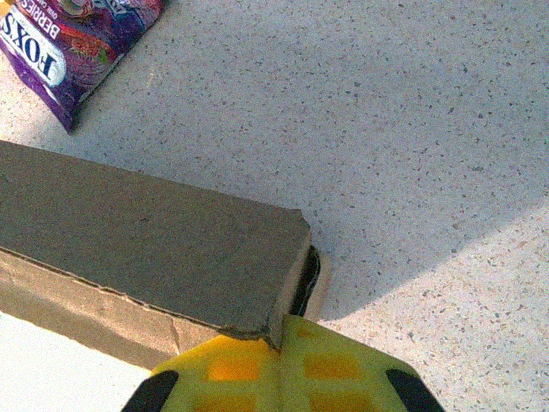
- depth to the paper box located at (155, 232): 0.099 m
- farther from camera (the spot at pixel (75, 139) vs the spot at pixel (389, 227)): the spot at pixel (75, 139)
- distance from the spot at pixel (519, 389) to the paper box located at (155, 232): 0.260 m
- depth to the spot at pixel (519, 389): 0.223 m
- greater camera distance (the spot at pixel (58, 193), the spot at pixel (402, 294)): the spot at pixel (402, 294)
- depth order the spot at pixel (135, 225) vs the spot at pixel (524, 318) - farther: the spot at pixel (524, 318)
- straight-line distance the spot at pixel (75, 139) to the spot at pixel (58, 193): 0.235 m
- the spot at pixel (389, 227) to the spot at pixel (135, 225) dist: 0.194 m
